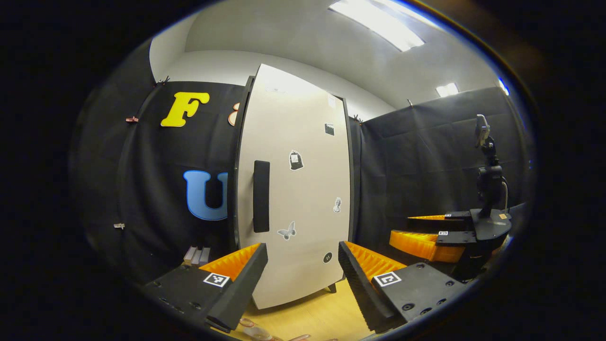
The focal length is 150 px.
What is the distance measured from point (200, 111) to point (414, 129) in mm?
1629

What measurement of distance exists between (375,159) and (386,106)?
161.0cm

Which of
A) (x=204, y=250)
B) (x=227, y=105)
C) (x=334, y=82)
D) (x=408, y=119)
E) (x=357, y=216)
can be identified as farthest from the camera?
(x=334, y=82)

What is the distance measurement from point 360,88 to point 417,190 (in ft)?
5.951

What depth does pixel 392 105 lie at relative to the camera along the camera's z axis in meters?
2.157

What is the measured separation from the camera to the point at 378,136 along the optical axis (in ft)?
4.198

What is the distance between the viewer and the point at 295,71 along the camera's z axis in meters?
1.294

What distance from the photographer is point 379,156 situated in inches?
49.39

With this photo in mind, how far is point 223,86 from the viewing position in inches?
33.80

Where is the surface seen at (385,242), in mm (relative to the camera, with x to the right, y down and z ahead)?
(719, 678, 1025)

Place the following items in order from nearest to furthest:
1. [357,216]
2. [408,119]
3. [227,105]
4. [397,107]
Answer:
1. [227,105]
2. [408,119]
3. [357,216]
4. [397,107]

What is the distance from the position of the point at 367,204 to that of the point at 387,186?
0.872 feet

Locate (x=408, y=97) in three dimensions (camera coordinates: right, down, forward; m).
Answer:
(1.808, -1.440, 1.771)

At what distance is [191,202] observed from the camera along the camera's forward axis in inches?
26.17

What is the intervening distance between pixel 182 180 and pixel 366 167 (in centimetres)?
146.8

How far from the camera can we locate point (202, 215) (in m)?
0.684

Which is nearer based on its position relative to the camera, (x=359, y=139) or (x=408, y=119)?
(x=408, y=119)

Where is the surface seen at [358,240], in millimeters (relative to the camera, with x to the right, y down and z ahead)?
(539, 728, 1228)

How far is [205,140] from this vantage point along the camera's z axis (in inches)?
29.79

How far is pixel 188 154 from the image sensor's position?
693 mm

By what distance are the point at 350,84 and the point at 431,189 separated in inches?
71.62

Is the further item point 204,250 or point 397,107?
point 397,107
